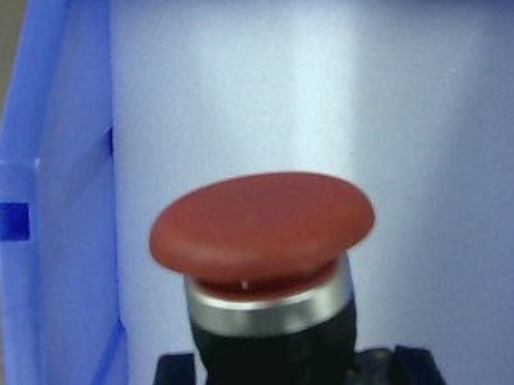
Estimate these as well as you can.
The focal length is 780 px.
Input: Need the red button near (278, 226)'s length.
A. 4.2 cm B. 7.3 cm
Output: A.
